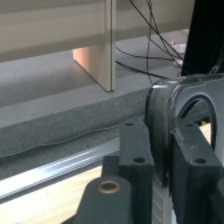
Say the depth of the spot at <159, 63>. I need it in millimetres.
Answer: 2199 mm
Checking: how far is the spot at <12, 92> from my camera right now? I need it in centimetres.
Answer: 188.7 cm
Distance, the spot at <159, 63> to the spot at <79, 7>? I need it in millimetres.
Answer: 880 mm
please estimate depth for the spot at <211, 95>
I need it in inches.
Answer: 4.8 in
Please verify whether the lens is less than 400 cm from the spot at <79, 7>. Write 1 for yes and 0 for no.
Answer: 1
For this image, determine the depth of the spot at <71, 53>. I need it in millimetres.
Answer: 2354 mm
